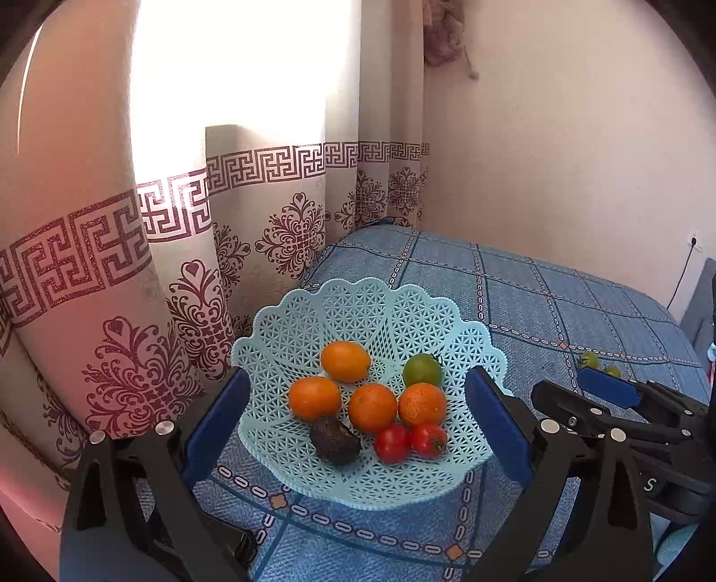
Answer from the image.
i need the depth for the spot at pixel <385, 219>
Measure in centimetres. 62.1 centimetres
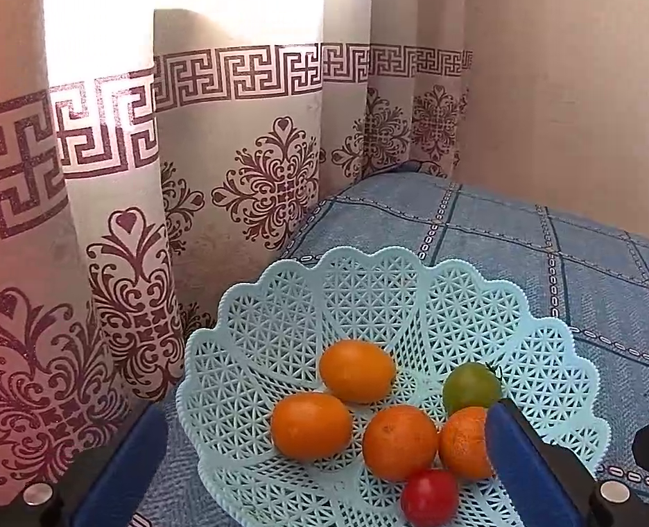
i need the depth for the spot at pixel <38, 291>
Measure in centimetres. 14.4 centimetres
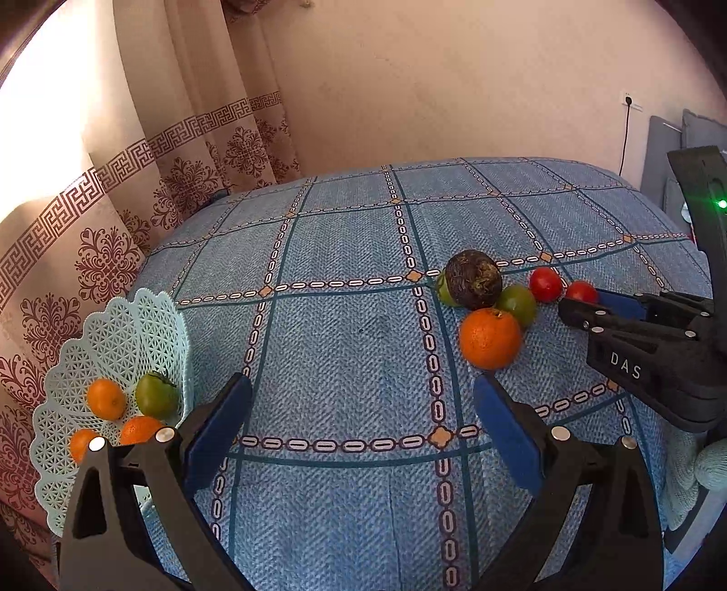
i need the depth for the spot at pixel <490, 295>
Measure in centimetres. 15.7 centimetres
